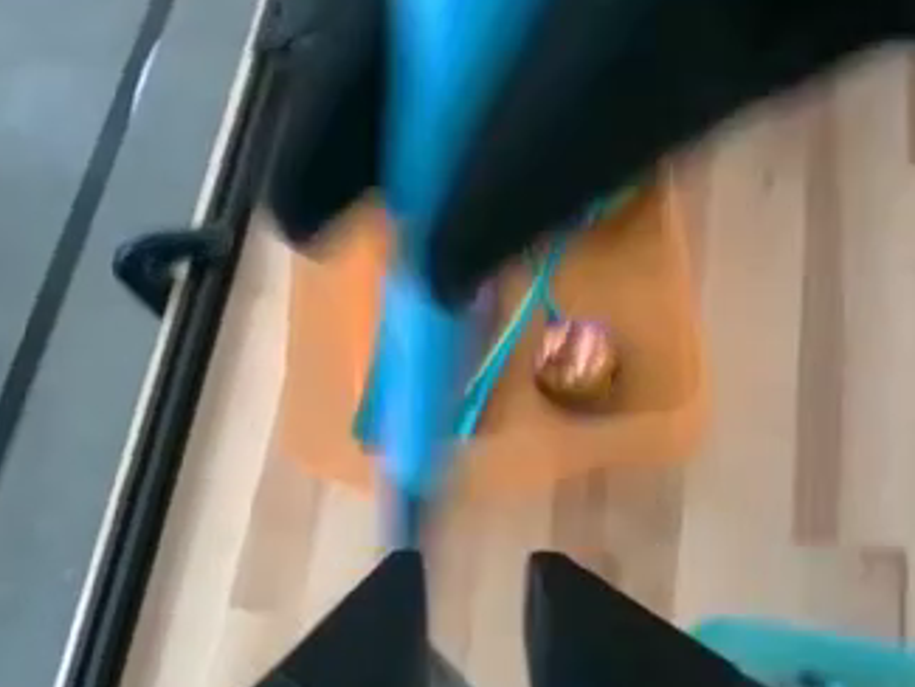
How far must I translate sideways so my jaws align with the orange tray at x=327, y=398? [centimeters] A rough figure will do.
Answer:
Left 5 cm
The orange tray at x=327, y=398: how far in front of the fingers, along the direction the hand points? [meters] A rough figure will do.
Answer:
0.38 m
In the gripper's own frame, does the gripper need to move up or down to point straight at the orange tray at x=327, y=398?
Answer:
Down
